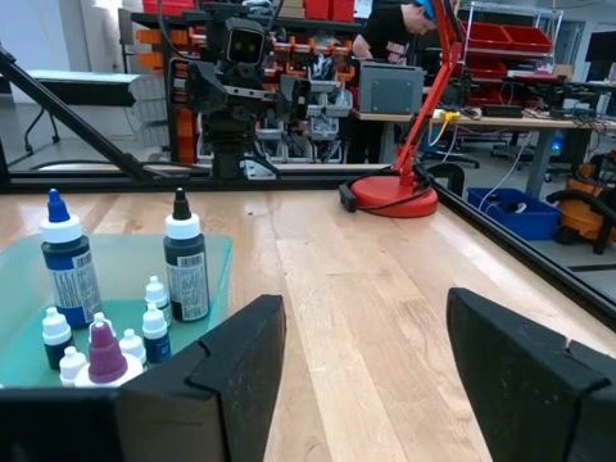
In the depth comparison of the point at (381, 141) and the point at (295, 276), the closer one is the point at (295, 276).
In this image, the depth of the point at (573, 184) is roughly 2.45 meters.
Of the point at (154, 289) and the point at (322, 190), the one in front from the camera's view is the point at (154, 289).
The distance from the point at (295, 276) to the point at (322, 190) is 0.30 meters.
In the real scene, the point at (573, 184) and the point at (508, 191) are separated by 0.36 meters, point to point.
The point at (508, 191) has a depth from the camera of 2.62 meters.
